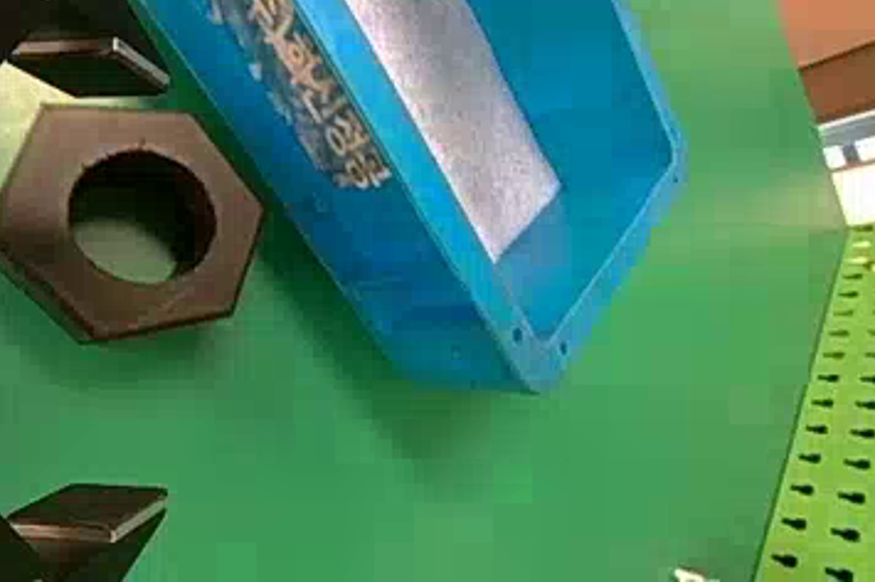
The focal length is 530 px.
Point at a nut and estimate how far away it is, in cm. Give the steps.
Pixel: (146, 149)
Endpoints: (117, 338), (129, 112)
Size in pixels = sqrt((129 - 117)**2 + (338 - 112)**2) = 226 px
Actual size ~ 8.4 cm
Depth = focal length * actual size / size in pixels = 530 * 8.4 / 226 = 19.7 cm
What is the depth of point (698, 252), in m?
0.602
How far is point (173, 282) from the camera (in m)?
0.203
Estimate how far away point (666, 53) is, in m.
0.596
